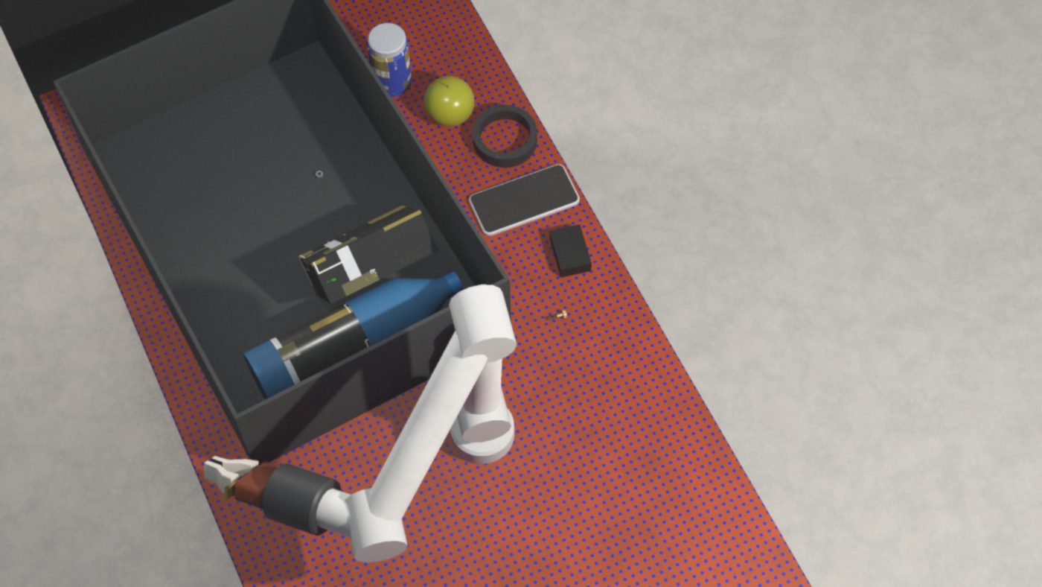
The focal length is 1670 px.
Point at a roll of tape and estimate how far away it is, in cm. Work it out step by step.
Pixel: (502, 115)
Endpoints: (472, 136), (537, 136)
Apparent size = 537 - 472 = 65 px
Physical size ≈ 9.5 cm
Distance from the camera = focal length × physical size / apparent size = 1670 × 9.5 / 65 = 244.1 cm
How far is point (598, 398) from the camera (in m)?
2.31
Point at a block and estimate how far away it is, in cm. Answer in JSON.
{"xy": [570, 250], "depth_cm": 239.1}
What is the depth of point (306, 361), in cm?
224.4
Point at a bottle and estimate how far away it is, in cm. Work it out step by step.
Pixel: (347, 331)
Endpoints: (253, 377), (456, 275)
Apparent size = √((456 - 253)² + (377 - 275)²) = 227 px
Physical size ≈ 31.7 cm
Distance from the camera = focal length × physical size / apparent size = 1670 × 31.7 / 227 = 233.2 cm
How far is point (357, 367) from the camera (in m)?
2.18
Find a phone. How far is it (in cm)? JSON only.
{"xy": [523, 200], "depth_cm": 244.9}
